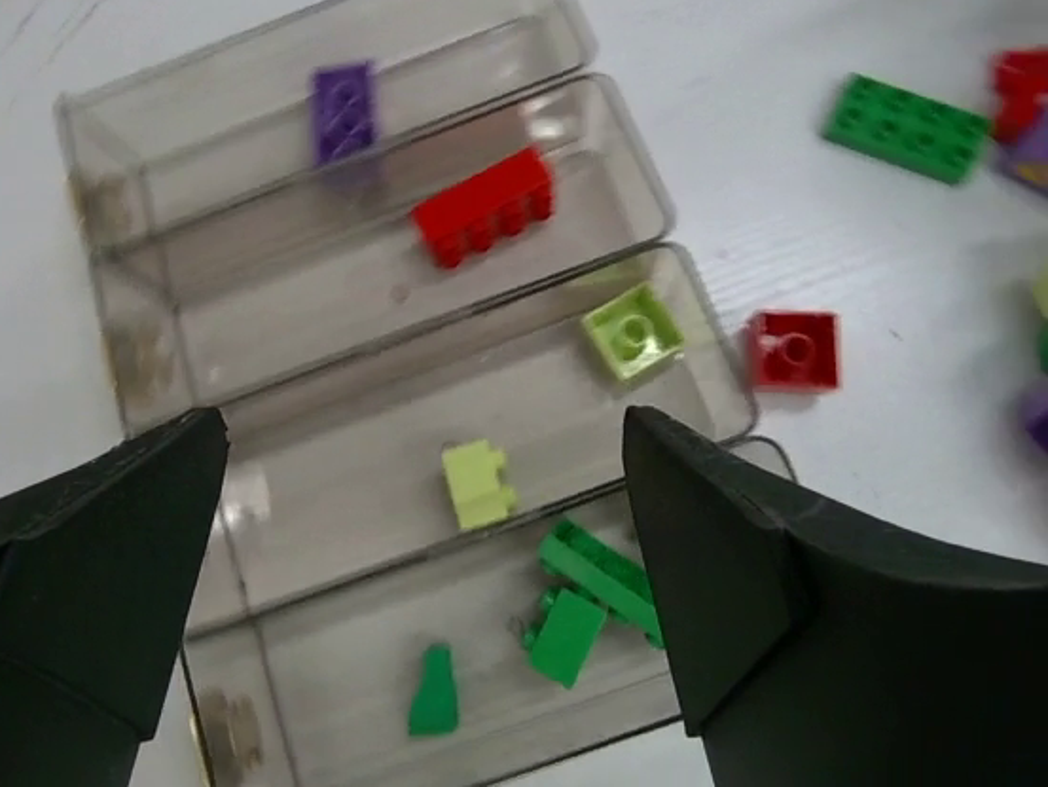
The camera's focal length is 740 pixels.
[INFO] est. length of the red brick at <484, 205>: 0.062 m
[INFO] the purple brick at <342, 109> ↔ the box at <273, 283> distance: 0.090 m
